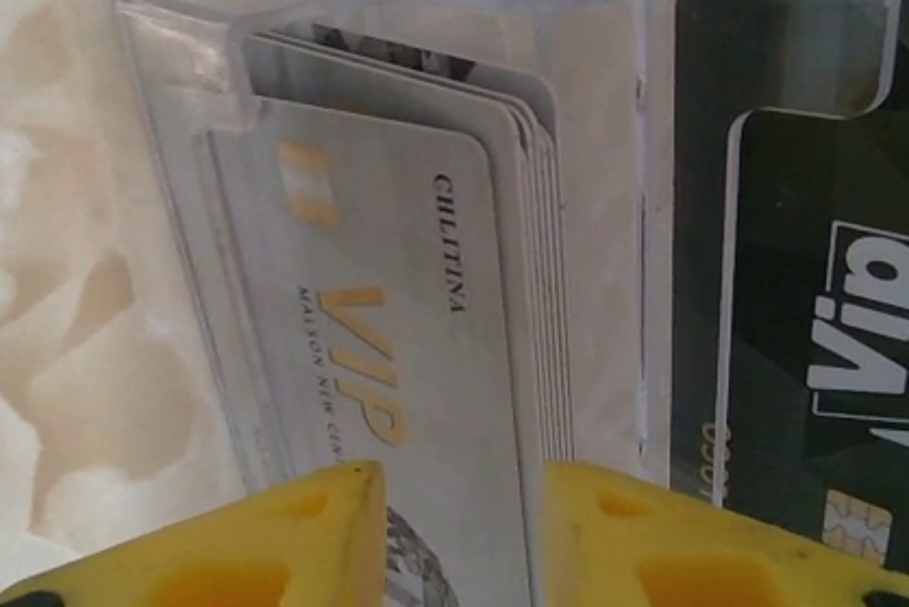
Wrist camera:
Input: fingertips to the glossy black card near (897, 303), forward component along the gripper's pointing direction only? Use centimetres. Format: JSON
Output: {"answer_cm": 1.4}
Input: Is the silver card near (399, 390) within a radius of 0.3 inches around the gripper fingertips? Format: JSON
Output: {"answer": false}
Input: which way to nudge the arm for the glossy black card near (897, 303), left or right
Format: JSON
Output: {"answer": "right"}
